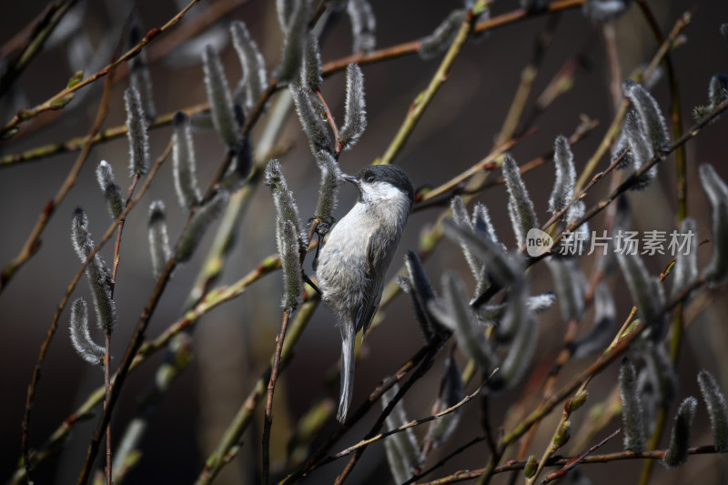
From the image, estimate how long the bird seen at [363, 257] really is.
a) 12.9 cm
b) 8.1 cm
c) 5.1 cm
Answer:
a
